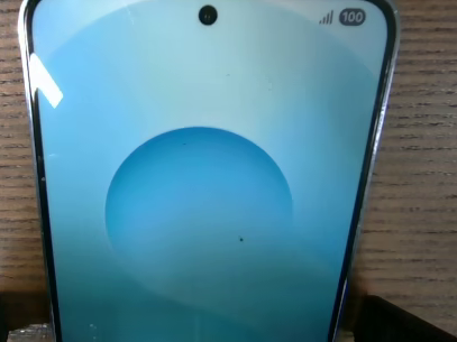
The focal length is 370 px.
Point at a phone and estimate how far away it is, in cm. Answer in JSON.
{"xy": [208, 86], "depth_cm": 7.2}
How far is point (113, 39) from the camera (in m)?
0.070
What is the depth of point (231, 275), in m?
0.086
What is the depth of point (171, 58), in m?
0.071
